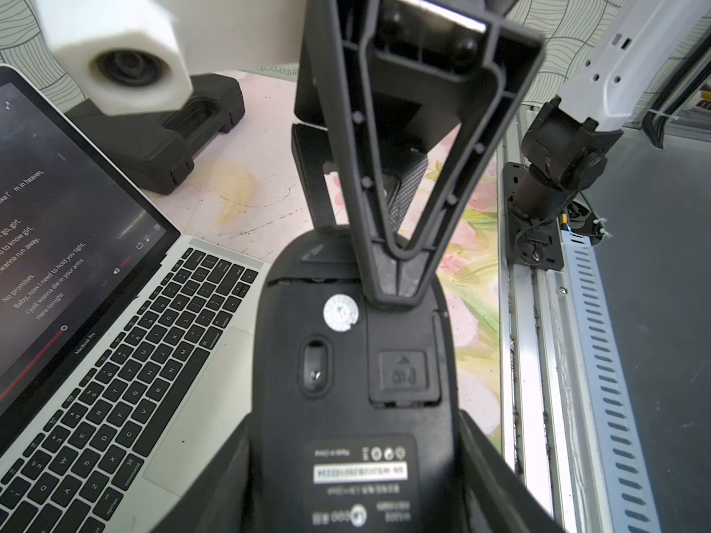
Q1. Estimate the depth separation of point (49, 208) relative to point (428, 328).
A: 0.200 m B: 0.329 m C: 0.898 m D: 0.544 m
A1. A

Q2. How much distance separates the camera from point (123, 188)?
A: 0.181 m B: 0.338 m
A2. B

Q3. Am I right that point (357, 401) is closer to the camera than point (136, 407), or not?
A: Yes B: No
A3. A

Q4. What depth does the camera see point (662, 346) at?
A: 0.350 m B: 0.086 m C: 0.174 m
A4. A

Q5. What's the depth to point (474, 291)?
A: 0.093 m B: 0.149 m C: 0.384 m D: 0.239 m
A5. C

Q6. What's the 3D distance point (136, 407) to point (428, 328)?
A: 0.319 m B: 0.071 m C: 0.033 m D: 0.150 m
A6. A

